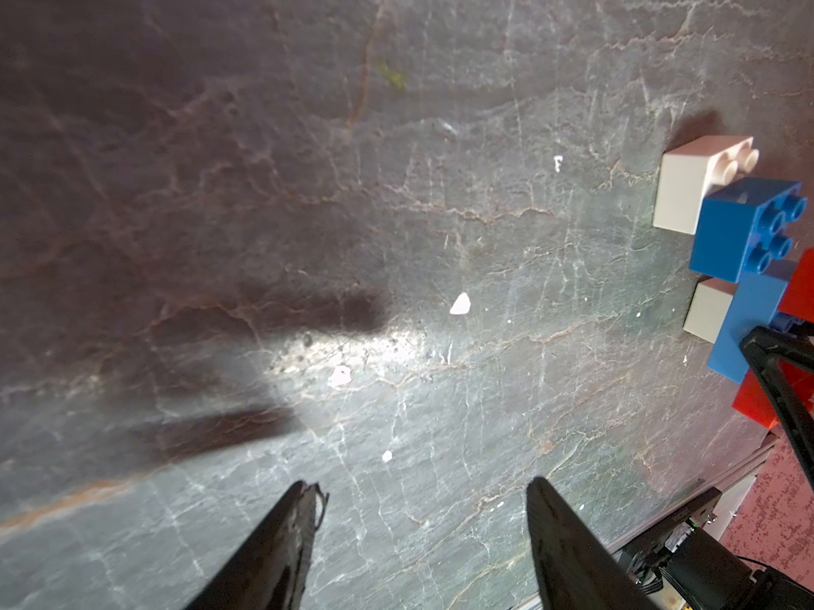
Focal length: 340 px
I'm curious how wide the blue square at (x=747, y=212) is. Use inches. Just the number.
1.5

Report the depth value at the blue square at (x=747, y=212). Use inches. Just the number.
5.3

